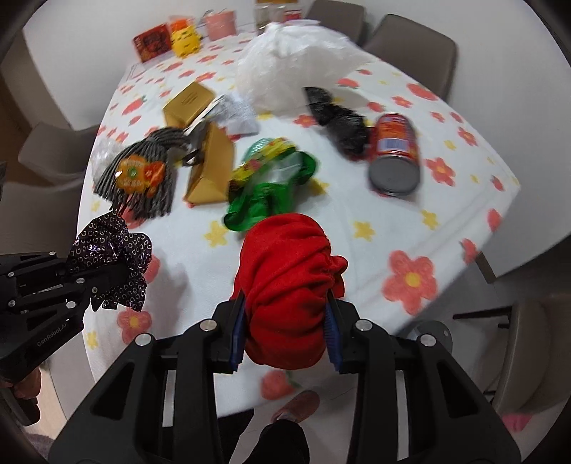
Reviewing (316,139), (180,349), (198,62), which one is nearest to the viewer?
(180,349)

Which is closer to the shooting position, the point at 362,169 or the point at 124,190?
the point at 124,190

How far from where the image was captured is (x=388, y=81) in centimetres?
37.2

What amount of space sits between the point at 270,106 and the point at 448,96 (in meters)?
0.936

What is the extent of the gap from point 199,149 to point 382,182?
0.209 metres

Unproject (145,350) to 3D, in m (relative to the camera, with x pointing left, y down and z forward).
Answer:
(0.049, 0.042, 0.057)

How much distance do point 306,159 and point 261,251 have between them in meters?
0.125

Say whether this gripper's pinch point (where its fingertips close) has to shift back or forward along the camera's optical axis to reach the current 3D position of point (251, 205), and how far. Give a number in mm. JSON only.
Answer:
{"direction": "forward", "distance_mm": 75}

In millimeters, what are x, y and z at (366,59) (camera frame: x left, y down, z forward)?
(-118, -248, 232)

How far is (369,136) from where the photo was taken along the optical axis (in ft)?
0.765

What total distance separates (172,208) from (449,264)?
1.099 ft

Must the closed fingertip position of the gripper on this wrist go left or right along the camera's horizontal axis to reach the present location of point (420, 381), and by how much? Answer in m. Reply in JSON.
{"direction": "right", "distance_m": 0.043}

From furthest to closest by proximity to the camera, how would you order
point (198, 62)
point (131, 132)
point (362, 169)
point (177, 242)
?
point (198, 62) > point (131, 132) > point (362, 169) > point (177, 242)

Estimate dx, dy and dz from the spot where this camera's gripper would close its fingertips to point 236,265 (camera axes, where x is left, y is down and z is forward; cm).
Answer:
(4.9, -0.1, 8.2)

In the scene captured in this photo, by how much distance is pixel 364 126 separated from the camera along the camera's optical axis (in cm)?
23.2

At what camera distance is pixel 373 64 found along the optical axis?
421 millimetres

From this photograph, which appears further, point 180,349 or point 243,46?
point 243,46

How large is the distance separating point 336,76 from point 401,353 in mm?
328

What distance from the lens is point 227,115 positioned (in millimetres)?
269

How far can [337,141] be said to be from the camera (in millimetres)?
254

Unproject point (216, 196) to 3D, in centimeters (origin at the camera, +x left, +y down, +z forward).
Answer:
(7.6, -3.7, 23.4)

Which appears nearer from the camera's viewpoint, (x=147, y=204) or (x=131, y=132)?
(x=147, y=204)

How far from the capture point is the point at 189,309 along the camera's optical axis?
0.630 ft

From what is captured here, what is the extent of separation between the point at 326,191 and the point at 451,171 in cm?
20.9

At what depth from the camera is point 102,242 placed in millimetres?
130

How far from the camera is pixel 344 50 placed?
0.215m

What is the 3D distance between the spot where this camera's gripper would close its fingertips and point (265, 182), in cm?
10.2
